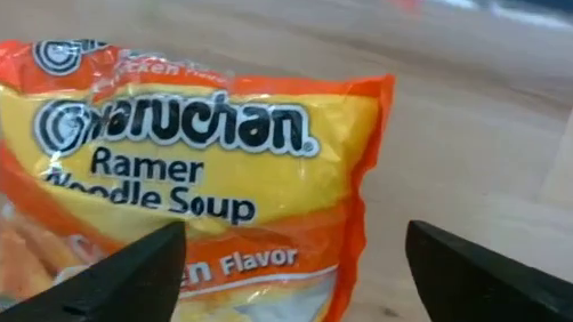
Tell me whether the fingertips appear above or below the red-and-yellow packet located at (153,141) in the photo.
Below

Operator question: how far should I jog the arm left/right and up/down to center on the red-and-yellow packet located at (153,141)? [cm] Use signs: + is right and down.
[-4.5, -2.7]

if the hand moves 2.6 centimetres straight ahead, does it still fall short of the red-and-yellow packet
No

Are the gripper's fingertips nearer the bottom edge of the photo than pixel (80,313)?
No

